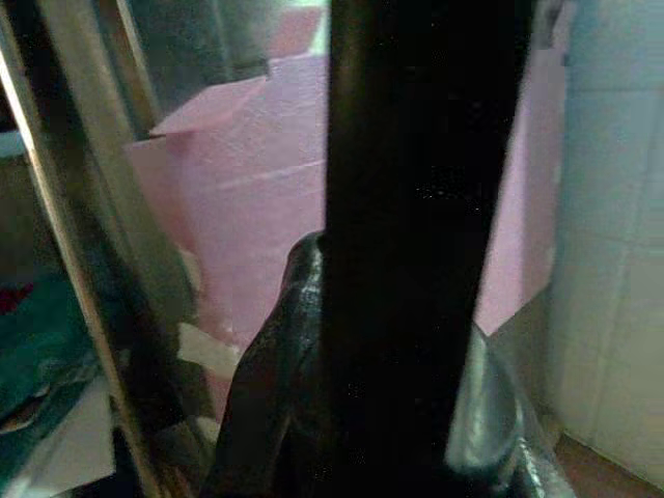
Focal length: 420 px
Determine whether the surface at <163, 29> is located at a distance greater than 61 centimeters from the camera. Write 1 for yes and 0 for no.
0

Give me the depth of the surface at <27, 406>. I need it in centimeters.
51.4 centimeters

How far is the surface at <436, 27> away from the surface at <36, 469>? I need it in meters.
0.577 meters

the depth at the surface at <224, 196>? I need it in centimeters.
28.4 centimeters

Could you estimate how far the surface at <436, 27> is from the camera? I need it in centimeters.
4.8 centimeters

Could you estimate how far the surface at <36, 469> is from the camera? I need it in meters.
0.444 meters

